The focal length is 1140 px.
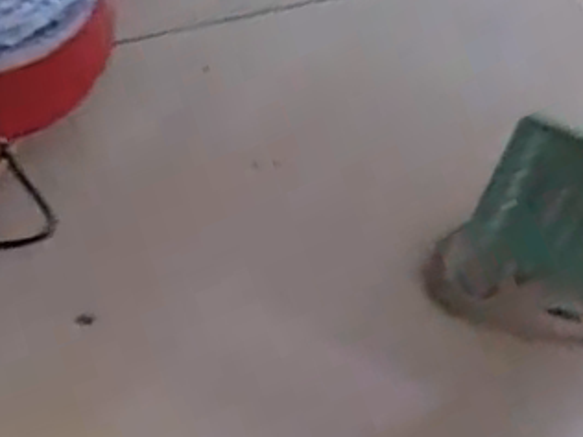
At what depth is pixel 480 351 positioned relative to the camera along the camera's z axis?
1.192 metres

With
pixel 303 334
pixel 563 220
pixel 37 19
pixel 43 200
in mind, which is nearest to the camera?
pixel 563 220

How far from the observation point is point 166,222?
112.4 centimetres

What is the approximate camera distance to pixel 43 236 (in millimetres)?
1056

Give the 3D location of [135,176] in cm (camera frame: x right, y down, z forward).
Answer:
(-15.4, -4.2, 112.5)

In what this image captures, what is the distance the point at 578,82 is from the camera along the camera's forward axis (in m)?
1.250

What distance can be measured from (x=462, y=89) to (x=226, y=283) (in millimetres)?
327

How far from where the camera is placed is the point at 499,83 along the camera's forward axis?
1.253 meters

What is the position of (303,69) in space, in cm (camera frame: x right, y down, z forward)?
(1.0, -15.6, 121.6)

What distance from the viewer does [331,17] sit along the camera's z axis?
124.8 cm

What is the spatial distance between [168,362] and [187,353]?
0.070 ft

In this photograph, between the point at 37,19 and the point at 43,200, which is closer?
the point at 37,19

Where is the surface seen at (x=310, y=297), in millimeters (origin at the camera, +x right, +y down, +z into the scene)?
(17, 80, 1165)

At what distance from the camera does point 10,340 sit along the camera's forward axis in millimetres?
1031

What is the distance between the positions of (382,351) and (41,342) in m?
0.345

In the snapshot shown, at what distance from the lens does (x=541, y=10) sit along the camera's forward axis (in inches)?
50.24

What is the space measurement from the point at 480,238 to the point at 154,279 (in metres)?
0.582

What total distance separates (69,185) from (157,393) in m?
0.218

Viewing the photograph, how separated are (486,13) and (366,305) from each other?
0.342 m

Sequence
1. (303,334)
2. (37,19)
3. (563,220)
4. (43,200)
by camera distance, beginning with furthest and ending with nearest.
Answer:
1. (303,334)
2. (43,200)
3. (37,19)
4. (563,220)

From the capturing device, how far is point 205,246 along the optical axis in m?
1.133

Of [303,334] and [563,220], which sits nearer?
[563,220]

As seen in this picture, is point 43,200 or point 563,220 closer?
point 563,220
